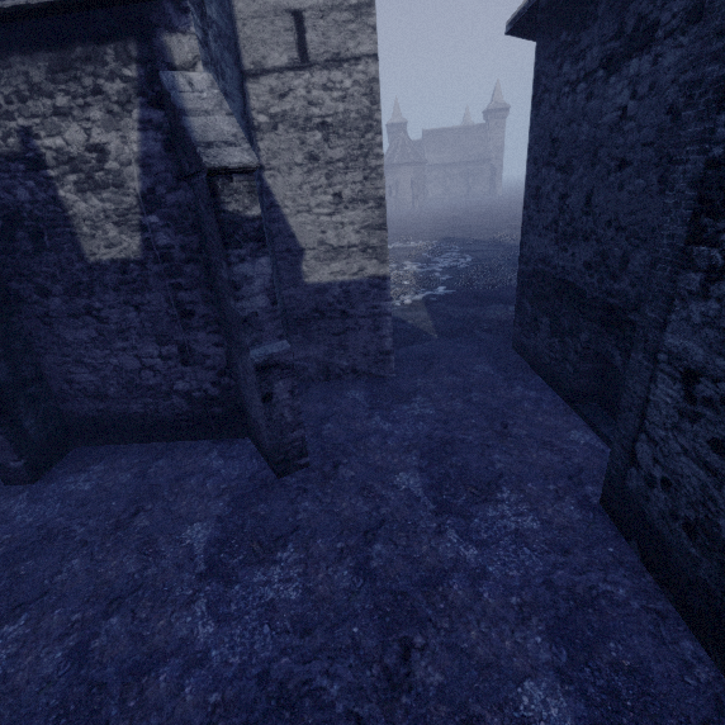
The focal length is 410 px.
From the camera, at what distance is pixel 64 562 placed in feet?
18.1

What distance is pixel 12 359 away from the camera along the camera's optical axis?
706 centimetres

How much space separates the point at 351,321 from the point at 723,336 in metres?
6.98

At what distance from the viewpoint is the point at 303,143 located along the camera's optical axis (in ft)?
27.0

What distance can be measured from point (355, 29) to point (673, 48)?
509 cm

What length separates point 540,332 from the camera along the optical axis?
937cm

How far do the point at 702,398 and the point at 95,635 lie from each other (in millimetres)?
6912

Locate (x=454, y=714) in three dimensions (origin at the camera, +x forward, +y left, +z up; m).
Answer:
(3.60, -0.83, -3.21)

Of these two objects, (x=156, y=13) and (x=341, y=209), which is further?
(x=341, y=209)

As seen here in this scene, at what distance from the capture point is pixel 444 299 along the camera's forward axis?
54.0ft

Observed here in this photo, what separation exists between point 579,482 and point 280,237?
7.38 meters

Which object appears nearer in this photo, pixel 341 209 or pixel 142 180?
pixel 142 180

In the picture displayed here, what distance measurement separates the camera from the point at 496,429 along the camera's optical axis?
777cm

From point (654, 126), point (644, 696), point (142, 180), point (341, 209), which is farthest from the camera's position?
point (341, 209)

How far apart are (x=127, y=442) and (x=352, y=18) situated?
917 centimetres

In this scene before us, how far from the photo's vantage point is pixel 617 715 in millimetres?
3533

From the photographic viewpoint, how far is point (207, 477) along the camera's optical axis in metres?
7.06

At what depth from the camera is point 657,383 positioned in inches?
178

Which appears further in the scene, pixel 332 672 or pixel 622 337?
pixel 622 337

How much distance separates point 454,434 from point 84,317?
23.4 feet

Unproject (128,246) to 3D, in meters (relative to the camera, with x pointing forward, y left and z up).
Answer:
(6.71, 3.91, 1.92)

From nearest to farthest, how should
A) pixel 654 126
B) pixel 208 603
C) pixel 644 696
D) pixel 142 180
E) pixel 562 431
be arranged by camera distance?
pixel 644 696
pixel 208 603
pixel 654 126
pixel 142 180
pixel 562 431

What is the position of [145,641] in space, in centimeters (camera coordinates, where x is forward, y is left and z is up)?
(438, 246, -317)
